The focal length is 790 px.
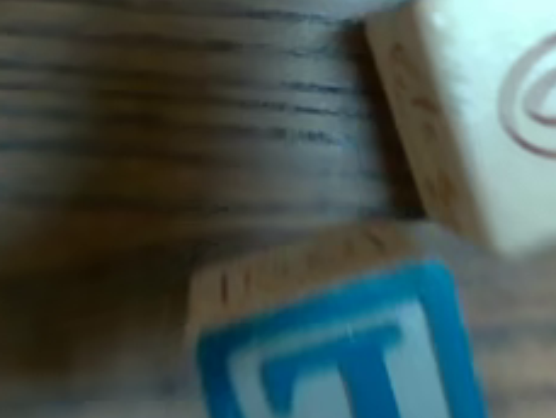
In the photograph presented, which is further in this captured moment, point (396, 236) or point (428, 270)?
point (396, 236)

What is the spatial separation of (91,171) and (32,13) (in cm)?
2.2

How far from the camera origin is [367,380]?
86 mm

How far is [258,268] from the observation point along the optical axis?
0.110 m

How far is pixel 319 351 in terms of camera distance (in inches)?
3.36

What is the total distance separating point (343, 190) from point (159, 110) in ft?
0.093

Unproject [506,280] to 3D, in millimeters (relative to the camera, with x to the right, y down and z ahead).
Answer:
(35, 11, 118)

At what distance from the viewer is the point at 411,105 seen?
9.8cm

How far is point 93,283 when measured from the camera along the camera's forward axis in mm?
114

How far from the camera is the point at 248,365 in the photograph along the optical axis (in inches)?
3.35

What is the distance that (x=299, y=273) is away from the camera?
9.8 centimetres

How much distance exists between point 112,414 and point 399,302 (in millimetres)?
52

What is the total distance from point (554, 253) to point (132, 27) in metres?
0.070

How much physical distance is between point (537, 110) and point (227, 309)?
41 mm

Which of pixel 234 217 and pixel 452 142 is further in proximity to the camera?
pixel 234 217

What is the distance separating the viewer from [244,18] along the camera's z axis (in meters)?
0.110

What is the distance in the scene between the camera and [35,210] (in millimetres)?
112

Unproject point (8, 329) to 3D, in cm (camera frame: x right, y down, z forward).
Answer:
(-3.8, 1.7, 11.3)

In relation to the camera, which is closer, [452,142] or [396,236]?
[452,142]

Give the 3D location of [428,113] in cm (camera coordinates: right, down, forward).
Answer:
(1.7, -1.1, 9.1)
